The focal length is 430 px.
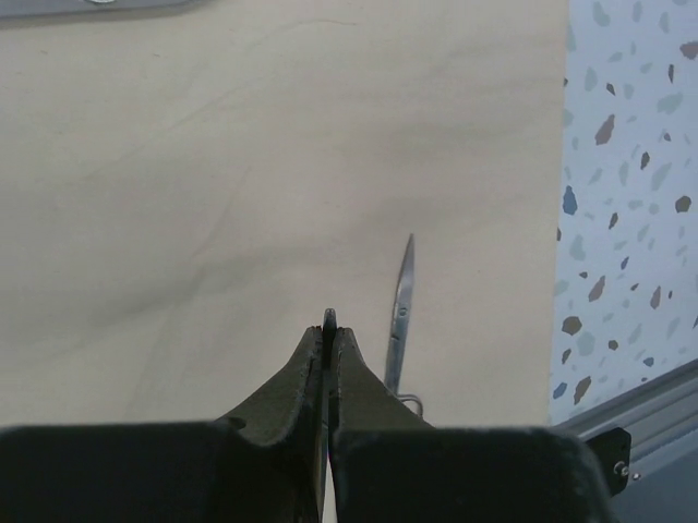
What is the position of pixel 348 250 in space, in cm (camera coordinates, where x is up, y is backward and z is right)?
(0.8, -23.7, -0.4)

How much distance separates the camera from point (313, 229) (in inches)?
8.91

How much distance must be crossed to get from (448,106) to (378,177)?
0.186 feet

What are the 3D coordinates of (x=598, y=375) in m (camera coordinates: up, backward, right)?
(-0.093, -0.356, 0.204)

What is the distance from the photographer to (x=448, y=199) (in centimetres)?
25.3

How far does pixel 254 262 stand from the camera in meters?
0.219

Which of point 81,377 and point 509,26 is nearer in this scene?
point 81,377

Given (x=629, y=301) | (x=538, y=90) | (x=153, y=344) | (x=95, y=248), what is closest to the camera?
(x=95, y=248)

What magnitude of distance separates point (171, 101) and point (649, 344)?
0.412 m

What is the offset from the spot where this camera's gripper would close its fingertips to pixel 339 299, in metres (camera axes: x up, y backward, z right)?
(0.005, -0.095, -0.001)

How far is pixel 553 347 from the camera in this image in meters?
0.326

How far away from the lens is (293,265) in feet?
0.746

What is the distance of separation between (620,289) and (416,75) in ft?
0.798

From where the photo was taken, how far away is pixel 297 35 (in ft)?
0.650

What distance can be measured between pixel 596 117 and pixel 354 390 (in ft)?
0.915

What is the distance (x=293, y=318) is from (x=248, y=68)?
5.05 inches

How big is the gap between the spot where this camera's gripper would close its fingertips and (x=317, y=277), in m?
0.089

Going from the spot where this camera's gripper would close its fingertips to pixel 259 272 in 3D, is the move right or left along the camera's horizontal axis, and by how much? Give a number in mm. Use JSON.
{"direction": "left", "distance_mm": 42}

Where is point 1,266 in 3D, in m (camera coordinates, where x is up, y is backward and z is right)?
(-0.001, -0.179, -0.151)

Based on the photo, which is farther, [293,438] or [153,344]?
[153,344]

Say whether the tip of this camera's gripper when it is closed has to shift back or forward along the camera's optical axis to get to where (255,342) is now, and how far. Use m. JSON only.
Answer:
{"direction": "forward", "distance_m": 0.083}

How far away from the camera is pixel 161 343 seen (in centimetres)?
21.3

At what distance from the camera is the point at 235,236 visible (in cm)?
21.2

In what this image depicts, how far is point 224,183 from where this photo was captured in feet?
0.669

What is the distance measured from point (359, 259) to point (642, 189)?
23.3 cm

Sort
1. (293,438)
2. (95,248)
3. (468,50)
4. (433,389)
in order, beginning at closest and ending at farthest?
(293,438) < (95,248) < (468,50) < (433,389)
